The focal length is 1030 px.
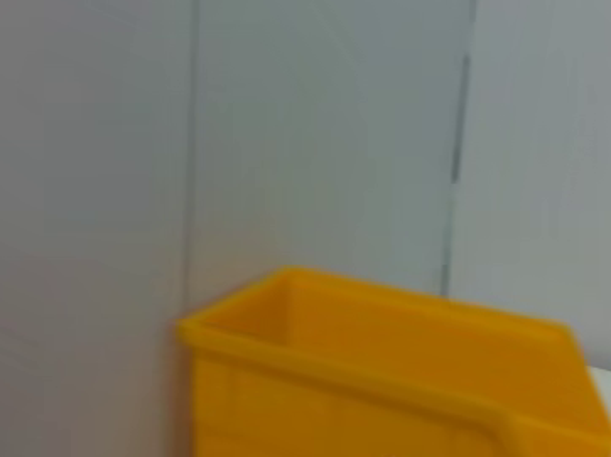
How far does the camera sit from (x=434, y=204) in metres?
0.918

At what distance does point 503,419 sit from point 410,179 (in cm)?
38.6

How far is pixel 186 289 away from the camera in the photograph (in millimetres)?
590

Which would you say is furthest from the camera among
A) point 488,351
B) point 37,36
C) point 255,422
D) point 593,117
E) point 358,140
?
point 593,117

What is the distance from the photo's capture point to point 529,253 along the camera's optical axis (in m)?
0.928

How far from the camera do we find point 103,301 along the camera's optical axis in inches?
20.65

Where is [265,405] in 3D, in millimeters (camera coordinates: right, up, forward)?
(-22, -96, 561)

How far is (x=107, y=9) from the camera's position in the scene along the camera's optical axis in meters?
0.480

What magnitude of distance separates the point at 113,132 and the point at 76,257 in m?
0.064

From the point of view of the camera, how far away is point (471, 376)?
0.643 meters

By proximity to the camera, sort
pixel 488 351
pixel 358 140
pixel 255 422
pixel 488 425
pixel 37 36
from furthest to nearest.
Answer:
pixel 358 140, pixel 488 351, pixel 255 422, pixel 488 425, pixel 37 36

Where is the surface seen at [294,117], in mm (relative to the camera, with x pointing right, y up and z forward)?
(-7, 72, 662)

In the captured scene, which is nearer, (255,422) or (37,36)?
(37,36)

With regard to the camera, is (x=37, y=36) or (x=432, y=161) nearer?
(x=37, y=36)

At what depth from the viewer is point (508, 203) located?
92.6 centimetres

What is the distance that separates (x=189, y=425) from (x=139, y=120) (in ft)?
0.657

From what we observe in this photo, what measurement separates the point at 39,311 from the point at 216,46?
0.181 meters

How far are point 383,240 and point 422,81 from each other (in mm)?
133

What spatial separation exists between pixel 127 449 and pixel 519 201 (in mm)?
477

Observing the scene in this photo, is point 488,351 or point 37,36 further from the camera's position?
point 488,351

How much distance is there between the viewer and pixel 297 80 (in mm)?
657

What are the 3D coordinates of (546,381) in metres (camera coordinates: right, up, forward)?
(0.142, -0.091, 0.625)

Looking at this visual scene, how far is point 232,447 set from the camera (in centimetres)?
58.0
